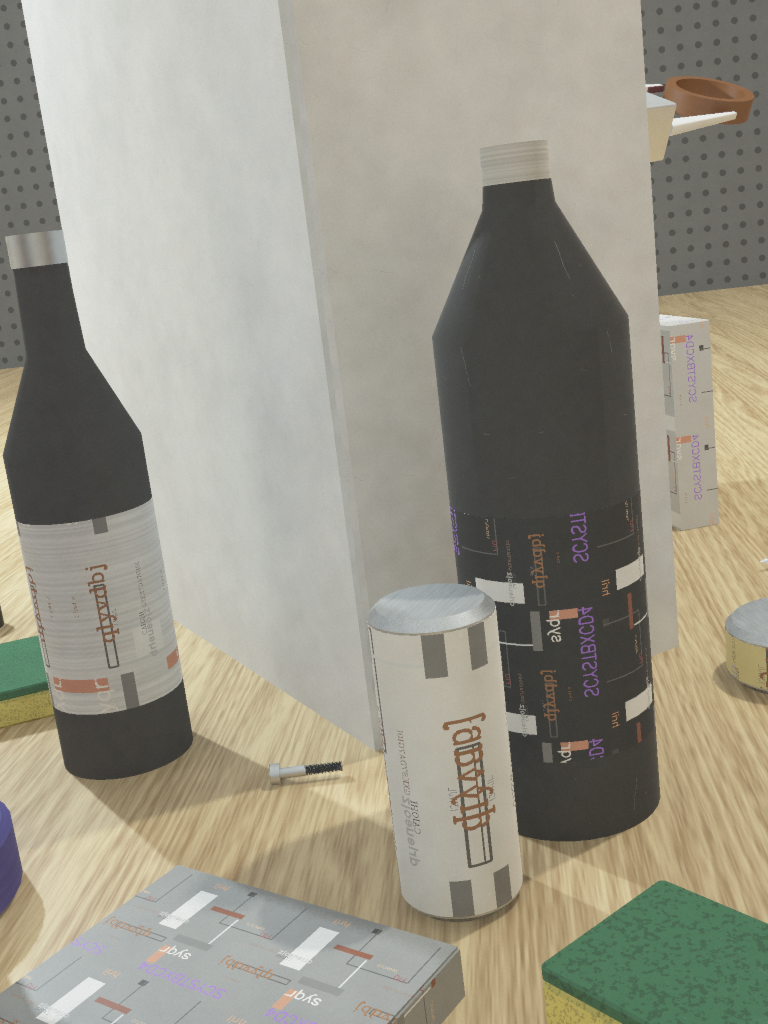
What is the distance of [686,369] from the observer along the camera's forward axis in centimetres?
97.0

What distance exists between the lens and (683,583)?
0.870 meters

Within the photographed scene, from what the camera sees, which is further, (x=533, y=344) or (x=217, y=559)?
(x=217, y=559)

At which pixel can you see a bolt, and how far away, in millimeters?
(300,771), 627 millimeters

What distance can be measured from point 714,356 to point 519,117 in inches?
56.19

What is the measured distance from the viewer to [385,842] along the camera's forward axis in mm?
558

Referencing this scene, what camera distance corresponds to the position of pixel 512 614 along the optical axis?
1.702 ft

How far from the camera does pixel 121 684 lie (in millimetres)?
648

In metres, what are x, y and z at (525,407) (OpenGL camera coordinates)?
(0.059, 0.044, -0.491)

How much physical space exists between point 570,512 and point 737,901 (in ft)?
0.569

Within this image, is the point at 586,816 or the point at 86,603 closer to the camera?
the point at 586,816

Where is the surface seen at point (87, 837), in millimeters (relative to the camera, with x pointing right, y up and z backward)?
(-151, -166, -598)

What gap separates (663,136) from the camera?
3.795ft

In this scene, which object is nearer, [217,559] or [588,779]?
[588,779]

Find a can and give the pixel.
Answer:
(446, 749)

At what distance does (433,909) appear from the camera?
0.486 metres

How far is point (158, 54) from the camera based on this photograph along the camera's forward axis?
702mm

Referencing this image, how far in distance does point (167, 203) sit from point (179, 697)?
12.23 inches

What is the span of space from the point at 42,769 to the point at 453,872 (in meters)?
0.307
